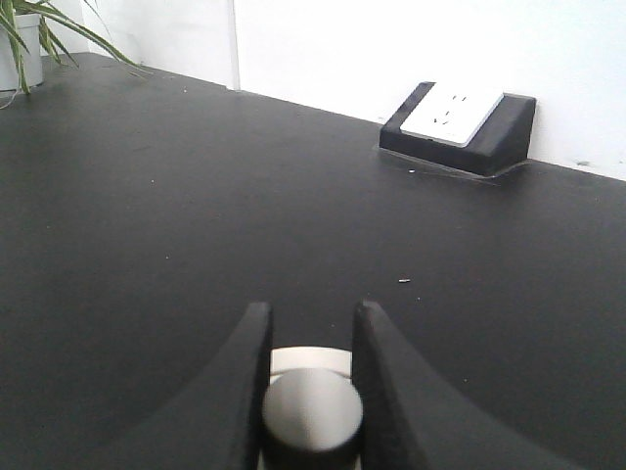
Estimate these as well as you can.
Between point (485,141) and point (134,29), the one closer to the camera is point (485,141).
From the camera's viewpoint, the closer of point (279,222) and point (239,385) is point (239,385).
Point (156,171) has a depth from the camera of 53.5 cm.
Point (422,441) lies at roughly 7.8 cm from the camera.
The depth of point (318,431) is 9.0 cm.
